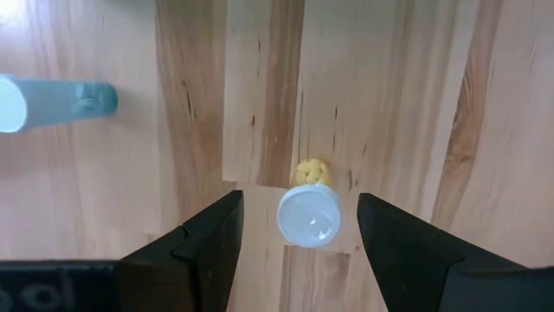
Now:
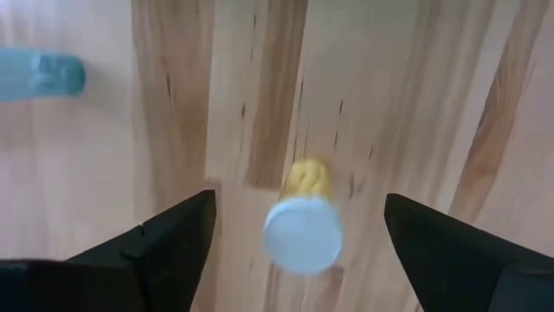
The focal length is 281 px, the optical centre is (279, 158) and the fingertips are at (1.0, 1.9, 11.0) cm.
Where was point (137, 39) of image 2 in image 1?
[161, 66]
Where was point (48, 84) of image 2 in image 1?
[88, 108]
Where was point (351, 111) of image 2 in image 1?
[346, 115]
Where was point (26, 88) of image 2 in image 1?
[70, 113]
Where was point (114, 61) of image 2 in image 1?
[141, 85]
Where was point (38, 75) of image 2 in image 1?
[81, 102]
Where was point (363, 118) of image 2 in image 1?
[356, 120]
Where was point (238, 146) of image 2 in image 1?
[250, 151]
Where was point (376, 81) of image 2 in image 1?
[364, 89]
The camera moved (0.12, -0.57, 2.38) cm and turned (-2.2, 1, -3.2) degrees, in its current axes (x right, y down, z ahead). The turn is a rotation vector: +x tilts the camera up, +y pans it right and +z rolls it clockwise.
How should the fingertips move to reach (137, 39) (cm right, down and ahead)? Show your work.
In image 1: (161, 66)
Lens distortion: small
Corrected for the turn = (161, 66) rotated by (2.2, -1, 3.2) degrees = (159, 46)
Parallax in x = 159 - 137 = 22 px
Pixels from centre = 159 - 279 = -120 px
Depth = (focal length * move right - pixels from centre * move ahead) / parallax = (281 * 0.12 - (-120) * 2.38) / 22 = (33.72 - (-285.6)) / 22 = 319.32 / 22 = 14.5 cm
Right of the camera = (x - centre x) * depth / focal length = (137 - 279) * 14.5 / 281 = -7.3 cm
Down from the camera = (y - centre y) * depth / focal length = (39 - 158) * 14.5 / 281 = -6.1 cm
From the fingertips = (right, down, depth) - fingertips = (-7.3, -6.1, 14.5) - (1.0, 1.9, 11.0) = (-8.3, -8.0, 3.5) cm
Between the fingers? no
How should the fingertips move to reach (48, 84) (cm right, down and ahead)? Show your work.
In image 1: (88, 108)
Lens distortion: small
Corrected for the turn = (88, 108) rotated by (2.2, -1, 3.2) degrees = (83, 85)
Parallax in x = 83 - 48 = 35 px
Pixels from centre = 83 - 279 = -196 px
Depth = (focal length * move right - pixels from centre * move ahead) / parallax = (281 * 0.12 - (-196) * 2.38) / 35 = (33.72 - (-466.48)) / 35 = 500.2 / 35 = 14.3 cm
Right of the camera = (x - centre x) * depth / focal length = (48 - 279) * 14.3 / 281 = -11.8 cm
Down from the camera = (y - centre y) * depth / focal length = (84 - 158) * 14.3 / 281 = -3.8 cm
From the fingertips = (right, down, depth) - fingertips = (-11.8, -3.8, 14.3) - (1.0, 1.9, 11.0) = (-12.8, -5.7, 3.3) cm
Between the fingers? no
